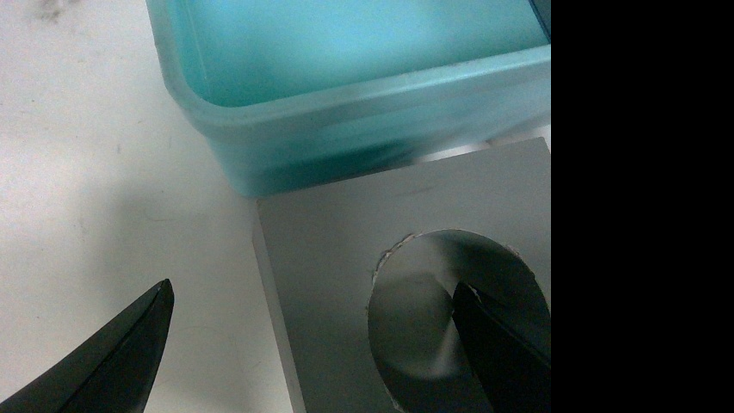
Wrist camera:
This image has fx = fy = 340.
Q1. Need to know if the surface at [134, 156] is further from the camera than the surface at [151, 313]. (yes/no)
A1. Yes.

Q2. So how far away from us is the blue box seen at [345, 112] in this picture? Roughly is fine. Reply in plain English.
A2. In this image, the depth of the blue box seen at [345, 112] is roughly 0.08 m.

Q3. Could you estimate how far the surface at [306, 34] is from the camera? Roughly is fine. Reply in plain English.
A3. Measured from the camera, the surface at [306, 34] is 0.20 m away.

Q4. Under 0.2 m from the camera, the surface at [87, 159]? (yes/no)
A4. Yes.

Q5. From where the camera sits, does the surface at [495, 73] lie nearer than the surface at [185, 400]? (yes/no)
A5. Yes.

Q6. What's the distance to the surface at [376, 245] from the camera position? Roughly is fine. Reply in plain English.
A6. The distance from the camera to the surface at [376, 245] comes out to 0.09 m.

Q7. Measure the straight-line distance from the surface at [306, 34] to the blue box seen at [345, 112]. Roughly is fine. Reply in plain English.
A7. The distance of the surface at [306, 34] from the blue box seen at [345, 112] is about 0.14 m.

